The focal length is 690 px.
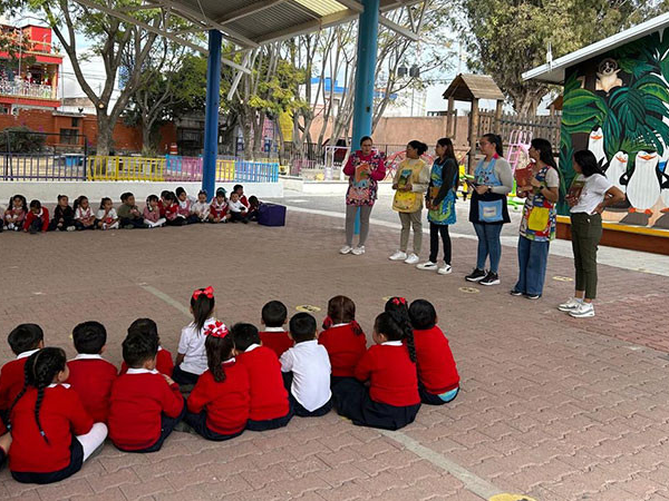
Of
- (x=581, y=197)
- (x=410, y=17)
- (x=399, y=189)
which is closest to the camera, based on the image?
(x=581, y=197)

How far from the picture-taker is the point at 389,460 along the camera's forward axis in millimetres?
3763

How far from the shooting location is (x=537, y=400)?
4812 mm

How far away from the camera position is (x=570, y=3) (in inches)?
1070

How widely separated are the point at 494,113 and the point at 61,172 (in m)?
13.6

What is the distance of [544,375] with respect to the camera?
5.33m

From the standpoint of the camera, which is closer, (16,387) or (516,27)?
(16,387)

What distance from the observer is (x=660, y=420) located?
4.58 meters

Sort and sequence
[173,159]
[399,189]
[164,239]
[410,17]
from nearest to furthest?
[399,189], [164,239], [410,17], [173,159]

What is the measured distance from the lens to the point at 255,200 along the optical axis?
13966mm

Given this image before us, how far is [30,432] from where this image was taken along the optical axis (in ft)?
10.7

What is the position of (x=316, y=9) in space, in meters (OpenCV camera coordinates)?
(-0.34, -4.47, 12.80)

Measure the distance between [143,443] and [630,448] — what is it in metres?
2.78

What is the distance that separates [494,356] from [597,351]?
99cm

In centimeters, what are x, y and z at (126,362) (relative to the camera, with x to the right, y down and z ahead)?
(-115, 62, 377)

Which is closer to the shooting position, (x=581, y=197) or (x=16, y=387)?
(x=16, y=387)

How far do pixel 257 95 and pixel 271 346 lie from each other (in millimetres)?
22916

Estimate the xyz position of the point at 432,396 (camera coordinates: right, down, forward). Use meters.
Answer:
(0.64, 0.96, 4.57)

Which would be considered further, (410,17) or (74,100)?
(74,100)

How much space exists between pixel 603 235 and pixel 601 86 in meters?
2.61

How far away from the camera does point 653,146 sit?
11.6 metres

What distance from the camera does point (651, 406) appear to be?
4809 mm

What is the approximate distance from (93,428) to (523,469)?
2.29 meters
